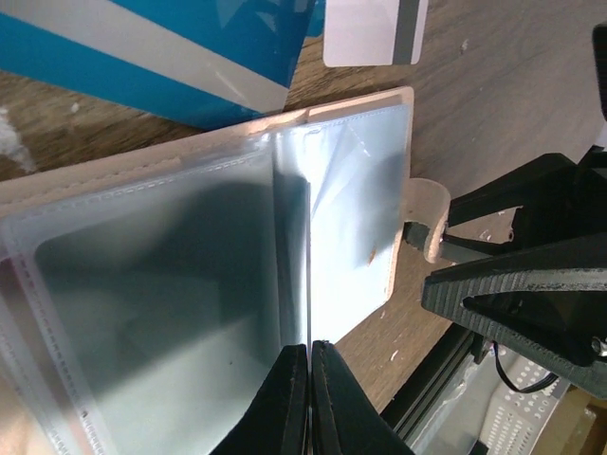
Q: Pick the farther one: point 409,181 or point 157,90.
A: Point 409,181
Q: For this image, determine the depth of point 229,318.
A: 10.6 centimeters
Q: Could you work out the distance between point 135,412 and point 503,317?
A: 13.1 centimeters
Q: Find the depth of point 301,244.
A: 11.7 centimeters
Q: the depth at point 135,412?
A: 9.4 centimeters
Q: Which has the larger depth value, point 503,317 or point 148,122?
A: Point 503,317
